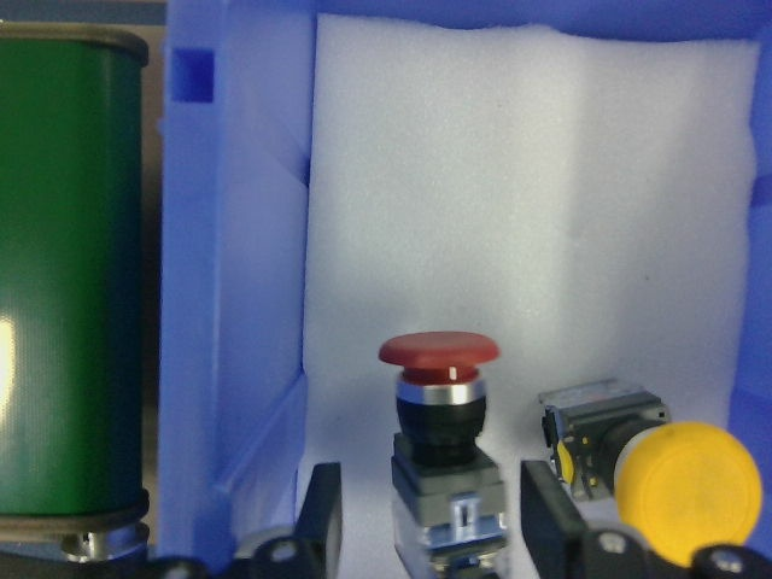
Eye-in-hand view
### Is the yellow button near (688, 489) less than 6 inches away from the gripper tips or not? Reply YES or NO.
YES

